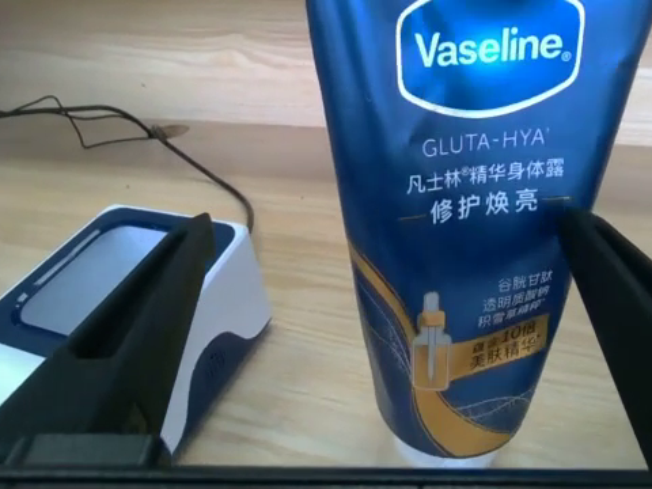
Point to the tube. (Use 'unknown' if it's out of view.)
column 480, row 232
